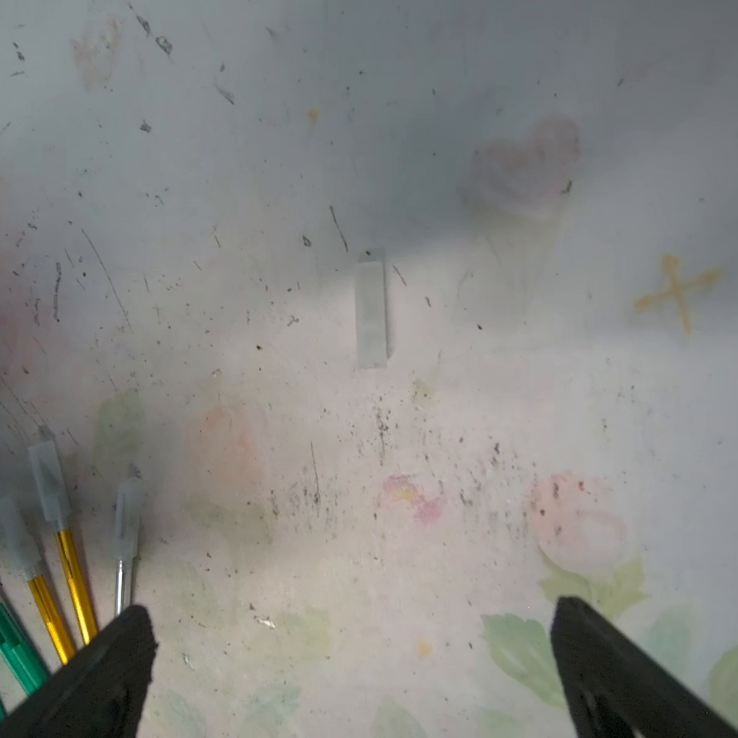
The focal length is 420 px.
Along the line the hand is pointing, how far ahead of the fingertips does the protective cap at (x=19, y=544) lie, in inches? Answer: 4.6 inches ahead.
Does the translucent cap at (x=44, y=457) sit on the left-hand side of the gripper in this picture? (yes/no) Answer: Yes.
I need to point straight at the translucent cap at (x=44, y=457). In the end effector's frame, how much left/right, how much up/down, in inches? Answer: Move the gripper 6.7 inches left and 2.0 inches down.
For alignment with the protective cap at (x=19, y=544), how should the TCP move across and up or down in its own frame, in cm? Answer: To line the gripper up with the protective cap at (x=19, y=544) in its own frame, it should move 19.5 centimetres left and 10.4 centimetres down.
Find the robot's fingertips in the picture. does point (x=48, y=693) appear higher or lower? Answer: Point (x=48, y=693) is lower in the picture.
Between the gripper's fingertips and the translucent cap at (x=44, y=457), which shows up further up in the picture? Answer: In the picture, the translucent cap at (x=44, y=457) appears further up.
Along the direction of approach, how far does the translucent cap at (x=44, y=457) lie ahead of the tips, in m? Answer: About 0.127 metres.
